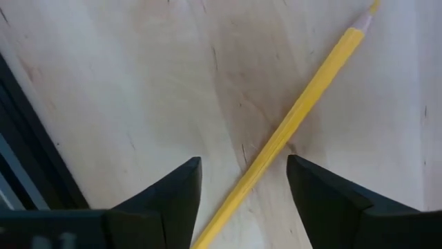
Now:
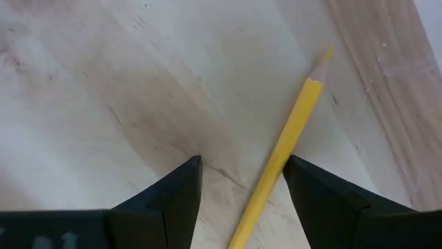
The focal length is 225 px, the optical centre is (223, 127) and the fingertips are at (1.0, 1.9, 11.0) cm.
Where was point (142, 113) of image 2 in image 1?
[241, 65]
